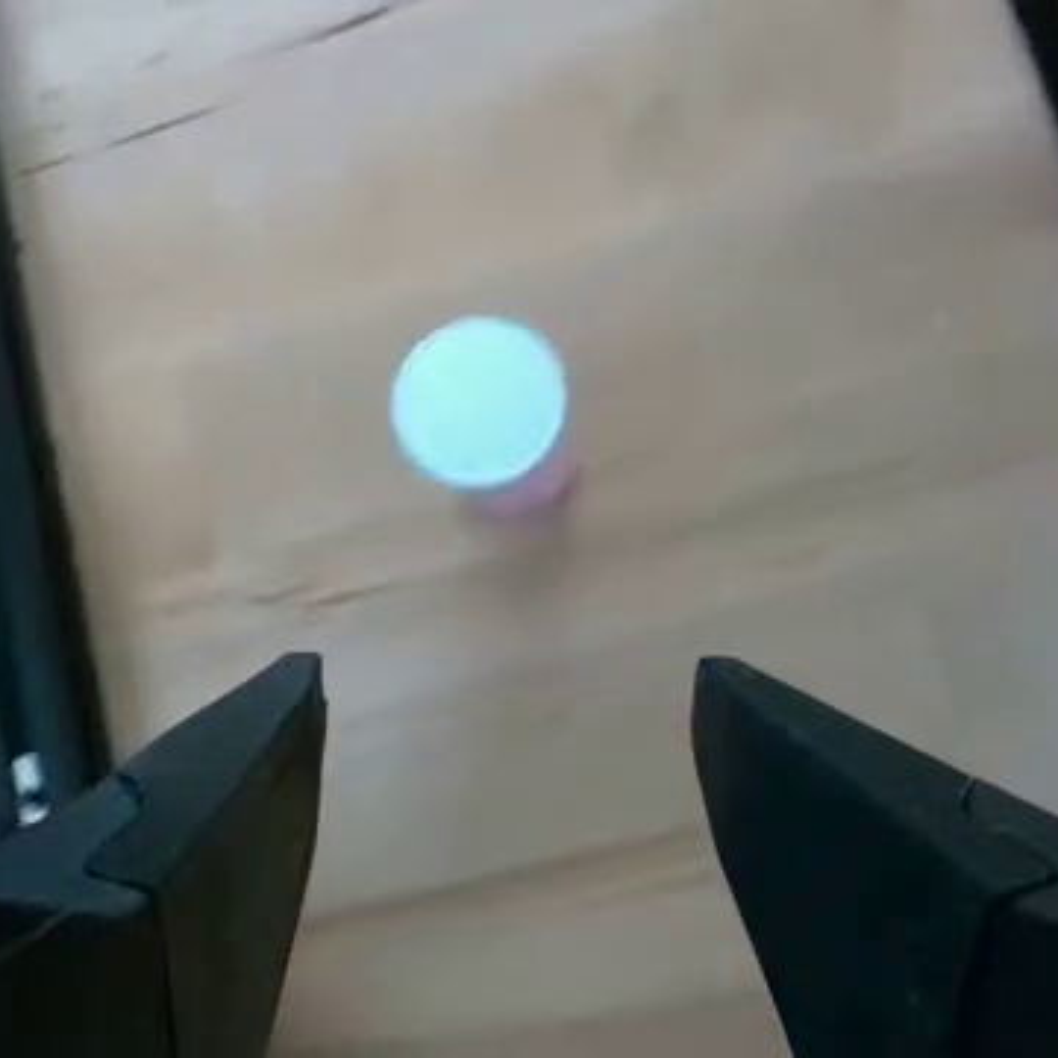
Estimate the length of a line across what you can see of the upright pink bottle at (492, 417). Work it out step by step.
Real size ~ 2.7 cm
Endpoints: (389, 417), (568, 417)
Size in the image = 568 - 389 = 179 px
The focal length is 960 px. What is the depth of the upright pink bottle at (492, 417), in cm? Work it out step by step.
Depth = focal length * real size / size in the image = 960 * 2.7 / 179 = 14.5 cm
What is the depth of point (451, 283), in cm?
21.3
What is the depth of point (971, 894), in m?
0.061
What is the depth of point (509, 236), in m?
0.211
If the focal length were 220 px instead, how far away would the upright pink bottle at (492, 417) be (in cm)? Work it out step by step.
Depth = focal length * real size / size in the image = 220 * 2.7 / 179 = 3.3 cm
